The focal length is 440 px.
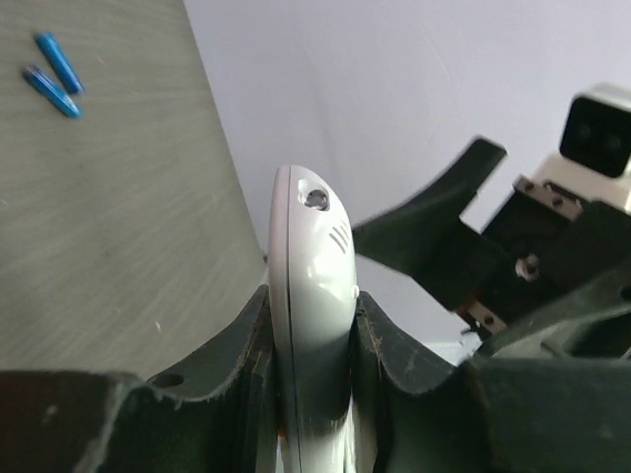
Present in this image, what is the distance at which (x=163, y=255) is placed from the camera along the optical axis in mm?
412

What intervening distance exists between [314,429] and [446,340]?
2.495 feet

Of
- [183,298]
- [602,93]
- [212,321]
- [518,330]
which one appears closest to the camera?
[518,330]

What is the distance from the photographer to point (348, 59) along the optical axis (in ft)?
2.16

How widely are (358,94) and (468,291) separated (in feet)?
1.59

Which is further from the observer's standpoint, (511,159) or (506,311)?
(511,159)

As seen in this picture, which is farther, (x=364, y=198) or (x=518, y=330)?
(x=364, y=198)

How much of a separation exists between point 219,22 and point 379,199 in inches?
14.33

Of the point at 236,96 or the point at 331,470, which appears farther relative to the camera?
the point at 236,96

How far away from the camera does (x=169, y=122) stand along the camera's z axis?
488 millimetres

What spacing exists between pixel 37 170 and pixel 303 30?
18.94 inches

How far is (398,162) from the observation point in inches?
27.71

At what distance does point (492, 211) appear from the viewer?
28.29 inches

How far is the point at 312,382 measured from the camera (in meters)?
0.10

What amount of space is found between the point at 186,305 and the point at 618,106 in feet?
1.25

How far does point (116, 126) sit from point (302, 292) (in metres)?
0.35

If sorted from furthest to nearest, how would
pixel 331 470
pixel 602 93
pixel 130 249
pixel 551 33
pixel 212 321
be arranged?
1. pixel 551 33
2. pixel 212 321
3. pixel 130 249
4. pixel 602 93
5. pixel 331 470

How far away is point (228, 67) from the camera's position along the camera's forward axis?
668 mm

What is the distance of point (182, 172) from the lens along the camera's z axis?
492 mm

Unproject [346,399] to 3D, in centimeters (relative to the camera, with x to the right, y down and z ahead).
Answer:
(0.7, 4.0, 10.5)

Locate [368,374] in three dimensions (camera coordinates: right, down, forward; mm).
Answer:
(10, 27, 84)

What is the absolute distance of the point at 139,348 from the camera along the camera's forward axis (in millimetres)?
342

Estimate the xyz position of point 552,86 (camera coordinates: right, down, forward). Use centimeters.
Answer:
(36.0, -22.8, 65.0)
